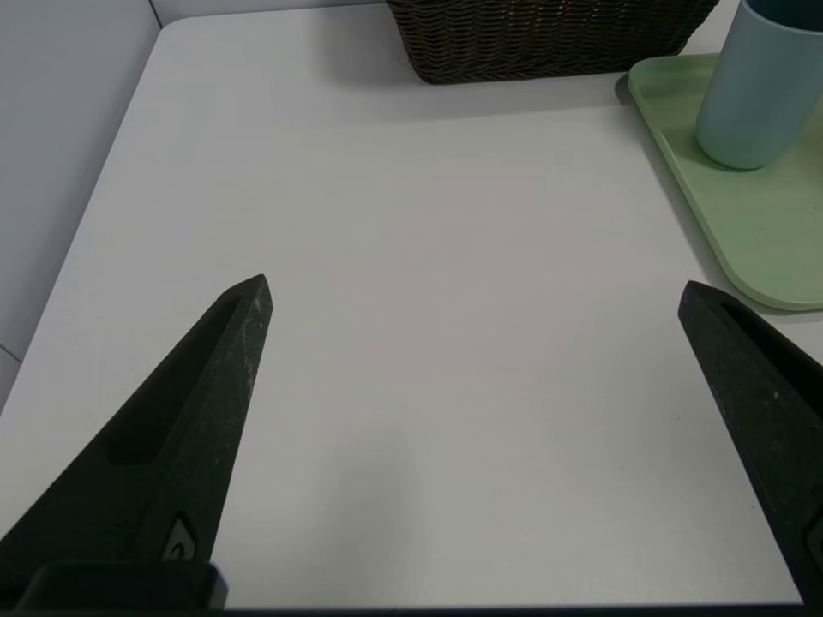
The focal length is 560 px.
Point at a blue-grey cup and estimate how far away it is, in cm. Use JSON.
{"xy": [791, 37], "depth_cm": 31.6}
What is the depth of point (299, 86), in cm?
48.9
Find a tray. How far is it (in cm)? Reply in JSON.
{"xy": [807, 255], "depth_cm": 34.9}
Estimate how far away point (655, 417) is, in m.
0.29
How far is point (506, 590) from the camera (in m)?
0.24
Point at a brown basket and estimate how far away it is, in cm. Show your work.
Location: (475, 39)
Endpoints: (403, 41), (686, 41)
Span in the image = 686 - 403 = 283 px
True span ~ 23.8 cm
Distance = focal length * true span / span in the image = 560 * 23.8 / 283 = 47.1 cm
